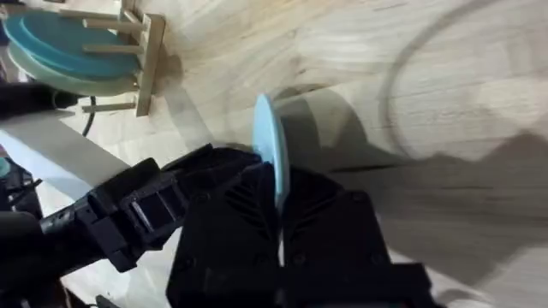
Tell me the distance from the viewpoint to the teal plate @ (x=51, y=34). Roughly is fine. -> The depth is 30 cm.
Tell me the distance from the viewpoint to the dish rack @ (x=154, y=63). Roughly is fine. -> The depth is 35 cm.
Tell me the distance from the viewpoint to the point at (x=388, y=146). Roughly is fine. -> The depth is 19 cm.
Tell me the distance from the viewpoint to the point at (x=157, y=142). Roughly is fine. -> The depth is 39 cm.
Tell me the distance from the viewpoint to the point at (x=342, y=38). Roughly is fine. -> The depth is 20 cm.
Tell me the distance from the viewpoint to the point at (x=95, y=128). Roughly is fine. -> The depth is 53 cm.
